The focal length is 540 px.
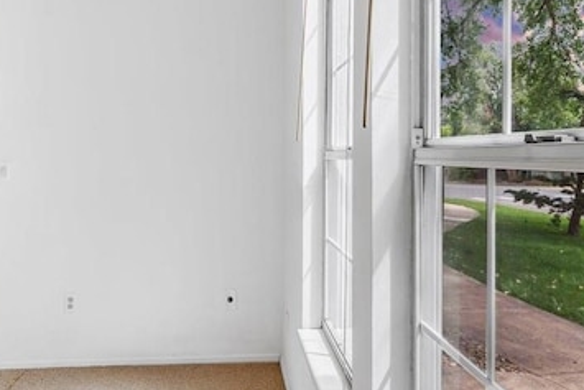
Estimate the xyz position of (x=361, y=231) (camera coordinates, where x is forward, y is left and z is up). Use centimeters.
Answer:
(130, -16, -8)

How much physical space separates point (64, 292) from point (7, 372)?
522mm

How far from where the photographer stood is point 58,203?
121 inches

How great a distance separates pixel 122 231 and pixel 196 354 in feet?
2.79

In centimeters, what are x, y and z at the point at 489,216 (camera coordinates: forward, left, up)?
(92, -33, -3)

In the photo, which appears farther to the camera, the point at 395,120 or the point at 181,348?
the point at 181,348

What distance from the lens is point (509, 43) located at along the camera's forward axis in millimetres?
853

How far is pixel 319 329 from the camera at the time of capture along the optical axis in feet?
7.99

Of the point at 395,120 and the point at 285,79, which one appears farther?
the point at 285,79

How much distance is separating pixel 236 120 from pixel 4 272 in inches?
62.8

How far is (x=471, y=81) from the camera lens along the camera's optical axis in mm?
983

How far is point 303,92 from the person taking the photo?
7.79ft

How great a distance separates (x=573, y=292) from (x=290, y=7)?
93.4 inches

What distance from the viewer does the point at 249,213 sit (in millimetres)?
3242

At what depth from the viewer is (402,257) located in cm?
119

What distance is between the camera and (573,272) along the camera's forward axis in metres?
0.72

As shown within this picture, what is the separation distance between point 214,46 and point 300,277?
1.50 m

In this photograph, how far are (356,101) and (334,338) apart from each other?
3.72 ft

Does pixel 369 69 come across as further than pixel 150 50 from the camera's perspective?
No

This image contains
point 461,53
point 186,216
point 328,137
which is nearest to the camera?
point 461,53

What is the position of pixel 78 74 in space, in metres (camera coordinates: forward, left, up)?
(3.04, 1.26, 0.71)

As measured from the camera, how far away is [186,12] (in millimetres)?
3097

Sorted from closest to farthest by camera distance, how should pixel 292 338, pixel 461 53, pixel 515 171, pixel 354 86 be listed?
pixel 515 171 < pixel 461 53 < pixel 354 86 < pixel 292 338
